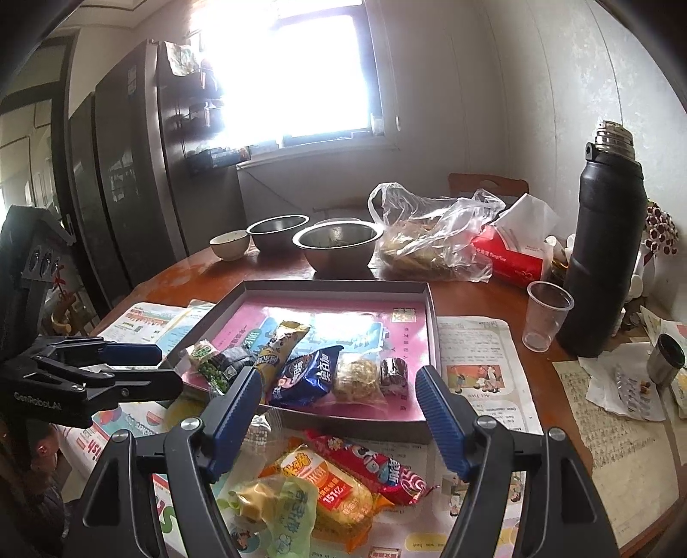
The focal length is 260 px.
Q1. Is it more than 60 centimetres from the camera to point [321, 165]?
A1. yep

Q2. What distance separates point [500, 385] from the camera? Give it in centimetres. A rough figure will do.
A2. 24 centimetres

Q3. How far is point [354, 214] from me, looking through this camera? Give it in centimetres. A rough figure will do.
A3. 140 centimetres

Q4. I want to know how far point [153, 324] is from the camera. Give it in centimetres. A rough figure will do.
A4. 41 centimetres

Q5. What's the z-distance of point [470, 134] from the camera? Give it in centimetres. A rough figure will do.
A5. 105 centimetres

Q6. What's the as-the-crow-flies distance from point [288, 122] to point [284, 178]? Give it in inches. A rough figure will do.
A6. 14 inches

